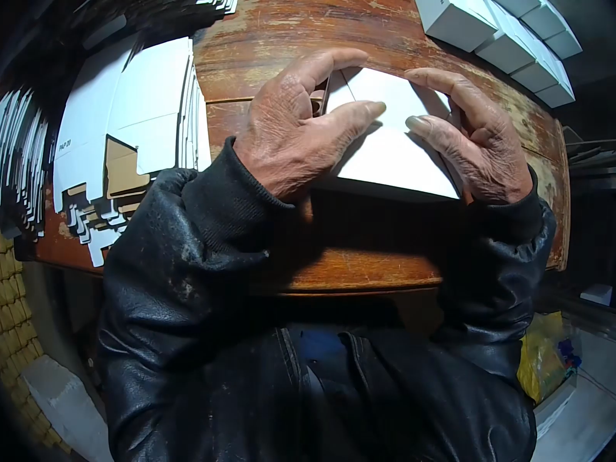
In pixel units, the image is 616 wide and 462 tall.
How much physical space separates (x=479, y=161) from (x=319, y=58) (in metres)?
0.129

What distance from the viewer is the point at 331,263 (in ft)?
0.784

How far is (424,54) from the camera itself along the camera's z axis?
235 mm

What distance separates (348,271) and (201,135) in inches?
8.26

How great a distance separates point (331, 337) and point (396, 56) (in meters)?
0.400

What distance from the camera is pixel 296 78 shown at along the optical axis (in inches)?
4.57

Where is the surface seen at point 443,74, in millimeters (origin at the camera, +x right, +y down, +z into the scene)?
(96, -114, 122)

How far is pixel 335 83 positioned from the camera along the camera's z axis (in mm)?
148

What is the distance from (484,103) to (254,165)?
158 millimetres

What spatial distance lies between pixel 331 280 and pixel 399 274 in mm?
77

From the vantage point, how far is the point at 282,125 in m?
0.120

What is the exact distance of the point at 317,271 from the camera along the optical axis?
0.779ft

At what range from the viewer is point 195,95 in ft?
0.670

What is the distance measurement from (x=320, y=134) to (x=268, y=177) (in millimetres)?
38

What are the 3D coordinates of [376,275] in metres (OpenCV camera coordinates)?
(0.073, 0.048, 0.243)

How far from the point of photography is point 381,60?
229 mm

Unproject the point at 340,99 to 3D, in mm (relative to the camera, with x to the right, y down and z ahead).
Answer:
(22, -94, 149)

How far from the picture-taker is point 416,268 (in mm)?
247
